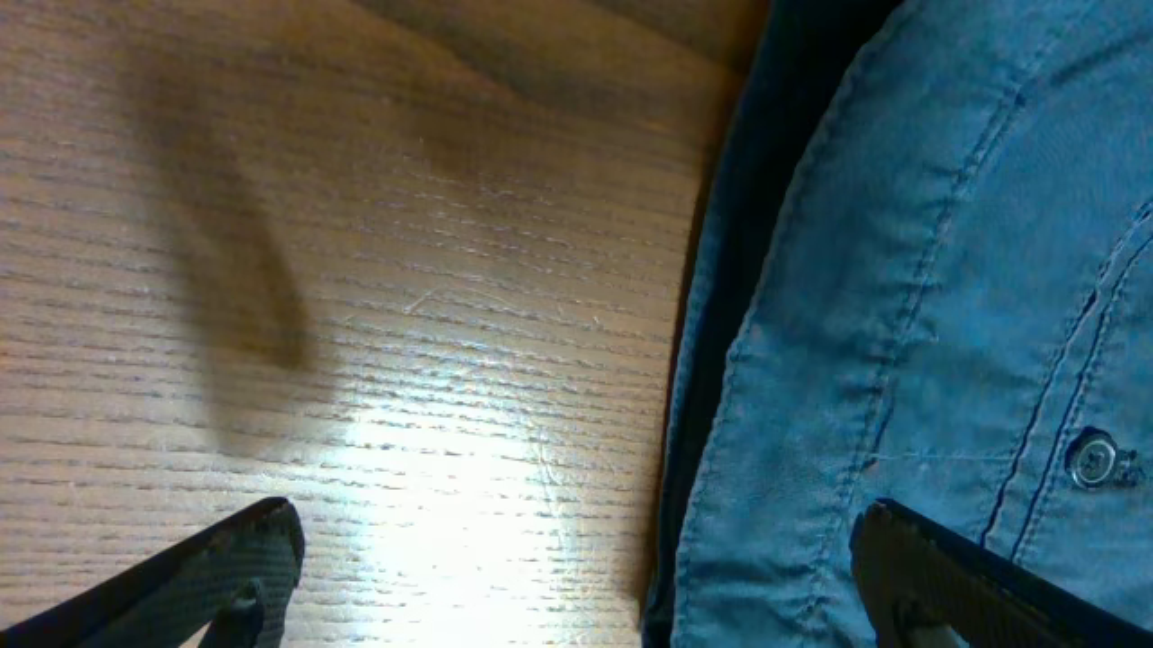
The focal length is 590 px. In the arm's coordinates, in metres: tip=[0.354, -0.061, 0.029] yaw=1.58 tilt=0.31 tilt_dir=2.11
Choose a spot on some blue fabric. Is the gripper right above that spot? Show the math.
Blue fabric: pixel (934, 333)
Going straight down, the gripper lands at: (528, 424)
Offset right in the image ≈ 0.095 m
Offset up in the image ≈ 0.019 m
Image right, in the arm's axes = (cos(yaw), sin(yaw)) = (cos(1.58), sin(1.58)) = (-0.009, 1.000)
Image up, in the arm's axes = (-sin(yaw), cos(yaw)) = (-1.000, -0.009)
Move = offset right × image right + offset up × image up = 0.095 × (-0.009, 1.000) + 0.019 × (-1.000, -0.009) = (-0.020, 0.095) m
New position = tip + move = (0.354, -0.061) + (-0.020, 0.095) = (0.334, 0.034) m
Length of the move = √((-0.020)² + 0.095²) = 0.097 m
Lined up (within 0.02 m)? 0.097 ≥ 0.02, so no
